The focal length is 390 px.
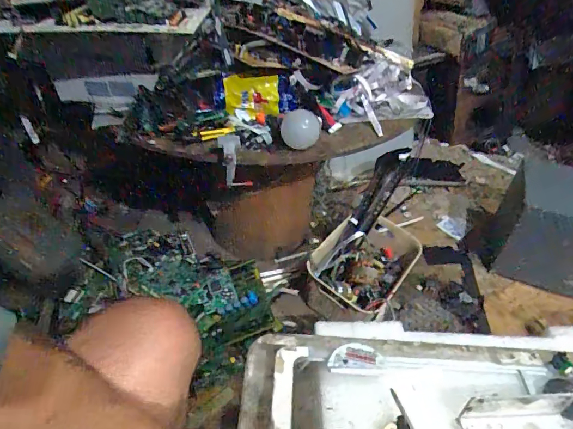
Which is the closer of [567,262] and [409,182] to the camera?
[567,262]

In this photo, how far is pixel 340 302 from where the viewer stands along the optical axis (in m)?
0.870

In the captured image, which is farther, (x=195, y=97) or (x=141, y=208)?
(x=141, y=208)

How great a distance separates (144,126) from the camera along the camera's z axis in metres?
0.659

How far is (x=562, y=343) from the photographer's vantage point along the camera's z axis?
0.599 m

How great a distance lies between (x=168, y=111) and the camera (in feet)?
2.266

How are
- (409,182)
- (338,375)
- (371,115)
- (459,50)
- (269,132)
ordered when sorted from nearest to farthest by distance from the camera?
(338,375)
(269,132)
(371,115)
(409,182)
(459,50)

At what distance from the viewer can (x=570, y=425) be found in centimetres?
49.6

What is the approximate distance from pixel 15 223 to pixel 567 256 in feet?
4.652

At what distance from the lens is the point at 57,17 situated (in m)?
0.591

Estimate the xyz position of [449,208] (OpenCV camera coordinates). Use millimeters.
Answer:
(579, -20, 1389)

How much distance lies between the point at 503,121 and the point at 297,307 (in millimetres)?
1308

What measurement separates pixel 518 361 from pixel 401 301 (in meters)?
0.437

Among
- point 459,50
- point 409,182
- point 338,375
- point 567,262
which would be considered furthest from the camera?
point 459,50

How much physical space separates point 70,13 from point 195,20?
18.4cm

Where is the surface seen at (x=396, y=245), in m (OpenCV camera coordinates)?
(0.291, 0.083, 1.035)

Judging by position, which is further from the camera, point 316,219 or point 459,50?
point 459,50

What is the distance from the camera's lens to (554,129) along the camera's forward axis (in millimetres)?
1663

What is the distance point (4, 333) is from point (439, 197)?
53.37 inches

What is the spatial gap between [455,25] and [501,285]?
101.1 cm

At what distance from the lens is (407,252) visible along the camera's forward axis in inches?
40.12

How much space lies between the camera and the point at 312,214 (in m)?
1.200

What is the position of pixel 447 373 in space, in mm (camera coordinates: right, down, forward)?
(228, 225, 551)
